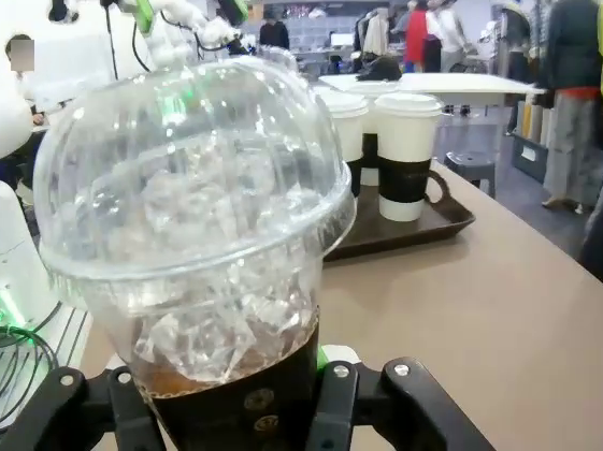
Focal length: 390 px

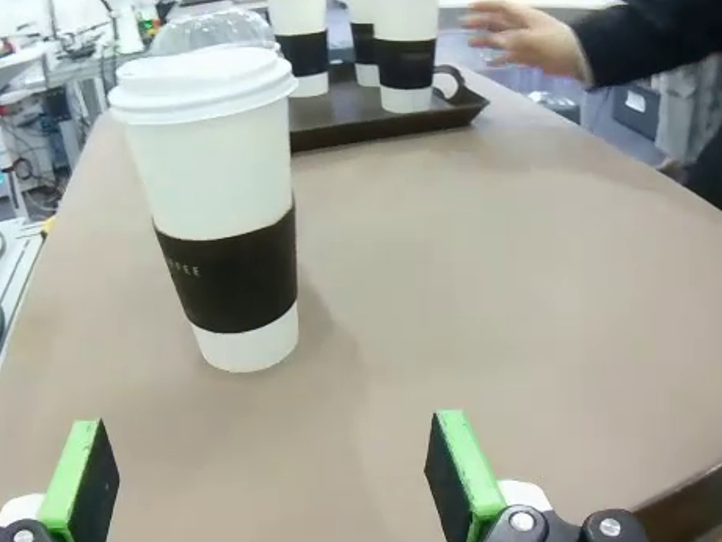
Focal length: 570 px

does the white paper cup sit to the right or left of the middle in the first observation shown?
Right

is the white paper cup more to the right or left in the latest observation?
Left

